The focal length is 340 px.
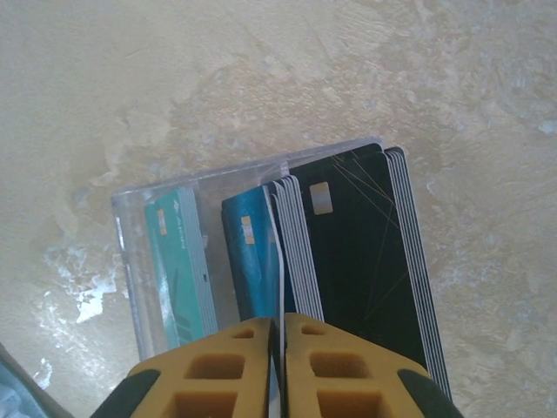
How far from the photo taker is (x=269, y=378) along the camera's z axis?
6.8 centimetres

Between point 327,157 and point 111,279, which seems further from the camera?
point 111,279

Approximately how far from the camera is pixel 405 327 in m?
0.106

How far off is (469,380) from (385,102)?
0.151 m

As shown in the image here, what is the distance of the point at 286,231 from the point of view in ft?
0.361

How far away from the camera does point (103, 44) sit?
6.99 inches

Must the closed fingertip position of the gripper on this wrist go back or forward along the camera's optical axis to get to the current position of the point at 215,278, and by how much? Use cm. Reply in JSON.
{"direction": "forward", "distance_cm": 3.1}

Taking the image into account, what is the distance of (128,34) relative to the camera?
17.8cm

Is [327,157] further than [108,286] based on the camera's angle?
No

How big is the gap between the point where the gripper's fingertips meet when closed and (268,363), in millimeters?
27

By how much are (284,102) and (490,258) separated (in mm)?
136

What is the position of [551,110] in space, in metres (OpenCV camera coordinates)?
(0.148, -0.052, 0.183)

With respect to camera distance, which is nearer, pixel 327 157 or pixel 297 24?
pixel 327 157

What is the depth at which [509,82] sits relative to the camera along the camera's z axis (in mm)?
183

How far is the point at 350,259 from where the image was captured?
11.7cm

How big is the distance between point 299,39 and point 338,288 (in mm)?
132

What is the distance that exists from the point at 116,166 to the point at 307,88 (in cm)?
10.7

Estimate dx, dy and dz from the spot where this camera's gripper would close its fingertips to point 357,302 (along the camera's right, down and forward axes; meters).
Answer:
(0.027, -0.001, 0.022)

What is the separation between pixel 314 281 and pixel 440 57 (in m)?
0.148

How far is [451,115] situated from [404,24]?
0.180ft

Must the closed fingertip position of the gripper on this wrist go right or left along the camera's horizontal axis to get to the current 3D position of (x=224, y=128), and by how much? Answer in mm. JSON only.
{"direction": "left", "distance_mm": 27}

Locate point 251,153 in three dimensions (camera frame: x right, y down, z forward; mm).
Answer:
(-13, -27, 177)

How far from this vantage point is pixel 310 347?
0.073 metres

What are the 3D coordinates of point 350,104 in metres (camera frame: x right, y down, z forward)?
(0.039, -0.054, 0.180)

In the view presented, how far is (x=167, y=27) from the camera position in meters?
0.179
